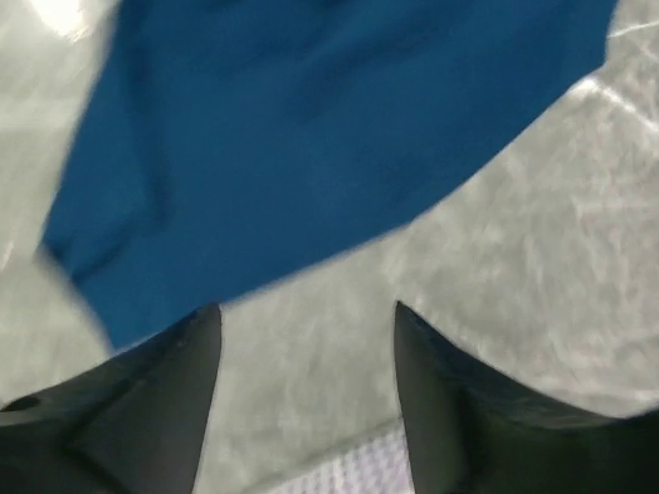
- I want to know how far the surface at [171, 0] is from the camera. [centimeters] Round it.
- About 25 cm from the camera.
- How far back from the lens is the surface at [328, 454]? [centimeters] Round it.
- Roughly 38 cm.
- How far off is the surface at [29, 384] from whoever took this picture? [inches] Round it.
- 13 in.
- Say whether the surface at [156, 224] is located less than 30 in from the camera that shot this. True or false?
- True.
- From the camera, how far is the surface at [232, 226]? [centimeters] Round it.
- Around 30 cm.
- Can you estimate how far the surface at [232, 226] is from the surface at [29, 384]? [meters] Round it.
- 0.18 m
